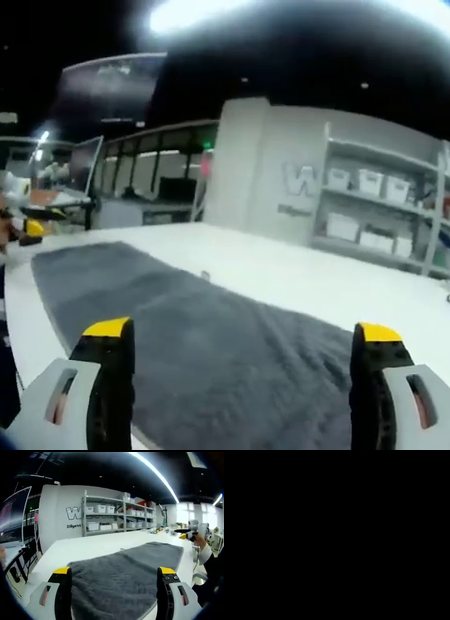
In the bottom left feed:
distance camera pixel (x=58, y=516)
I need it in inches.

Roughly 79.2 inches from the viewpoint.

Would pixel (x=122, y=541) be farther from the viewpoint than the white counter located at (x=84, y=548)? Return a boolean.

True

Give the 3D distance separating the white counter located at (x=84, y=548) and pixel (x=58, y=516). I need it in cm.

The distance is about 235.5 centimeters.

